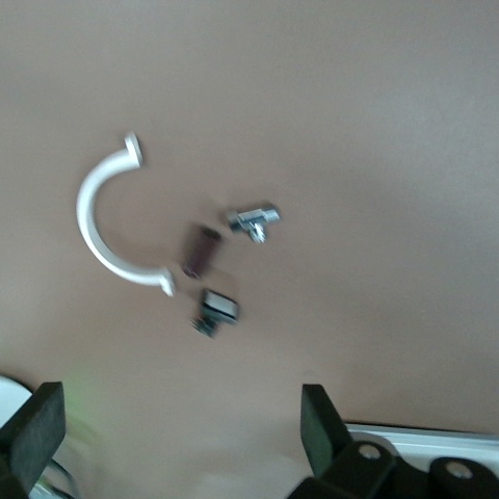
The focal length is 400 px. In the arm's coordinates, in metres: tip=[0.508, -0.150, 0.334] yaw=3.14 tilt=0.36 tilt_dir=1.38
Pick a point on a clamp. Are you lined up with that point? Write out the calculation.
Clamp: at (88, 218)
Where the gripper would land: (217, 182)
Error right in the image ≈ -0.158 m
Error up in the image ≈ -0.041 m
Image right, in the arm's axes = (cos(yaw), sin(yaw)) = (cos(3.14), sin(3.14)) = (-1.000, 0.002)
Image up, in the arm's axes = (-sin(yaw), cos(yaw)) = (-0.002, -1.000)
Move = error right · image right + error up · image up = -0.158 · (-1.000, 0.002) + (-0.041) · (-0.002, -1.000) = (0.158, 0.041) m
Goal = tip + move = (0.508, -0.150) + (0.158, 0.041) = (0.666, -0.109) m
Length of the move = √(0.158² + 0.041²) = 0.163 m
Lined up (within 0.02 m)? 0.163 ≥ 0.02, so no
